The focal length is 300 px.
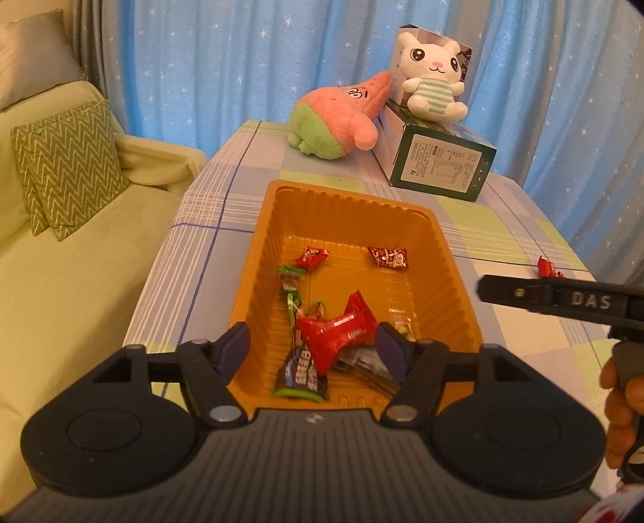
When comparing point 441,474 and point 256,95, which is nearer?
point 441,474

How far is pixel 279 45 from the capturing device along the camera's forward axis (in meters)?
0.72

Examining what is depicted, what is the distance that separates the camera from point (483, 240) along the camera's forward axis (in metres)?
0.47

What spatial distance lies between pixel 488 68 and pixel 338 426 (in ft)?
3.18

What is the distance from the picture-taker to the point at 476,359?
0.271ft

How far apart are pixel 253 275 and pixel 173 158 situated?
88.9 cm

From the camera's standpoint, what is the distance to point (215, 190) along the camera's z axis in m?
0.44

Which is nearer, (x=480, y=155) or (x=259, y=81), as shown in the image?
(x=480, y=155)

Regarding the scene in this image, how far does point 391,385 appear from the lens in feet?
0.79

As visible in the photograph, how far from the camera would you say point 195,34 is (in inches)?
30.32

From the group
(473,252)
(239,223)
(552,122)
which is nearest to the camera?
(239,223)

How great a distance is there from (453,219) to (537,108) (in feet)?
1.75

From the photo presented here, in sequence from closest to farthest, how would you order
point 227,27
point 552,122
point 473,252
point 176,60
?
point 473,252 < point 552,122 < point 227,27 < point 176,60

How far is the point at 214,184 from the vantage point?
448 millimetres

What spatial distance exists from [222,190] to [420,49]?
43.9 centimetres

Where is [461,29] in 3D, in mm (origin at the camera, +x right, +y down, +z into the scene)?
(376, -574, 532)

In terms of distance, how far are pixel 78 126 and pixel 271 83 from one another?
0.67 m

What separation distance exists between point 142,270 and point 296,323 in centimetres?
65.3

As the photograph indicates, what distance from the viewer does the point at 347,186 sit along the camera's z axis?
51.3cm

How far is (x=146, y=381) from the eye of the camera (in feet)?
0.23

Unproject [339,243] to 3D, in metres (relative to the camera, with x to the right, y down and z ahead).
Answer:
(0.034, -0.014, 0.394)

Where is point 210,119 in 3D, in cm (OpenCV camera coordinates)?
(-38.3, -50.3, 99.0)

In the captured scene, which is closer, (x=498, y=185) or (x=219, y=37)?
(x=498, y=185)
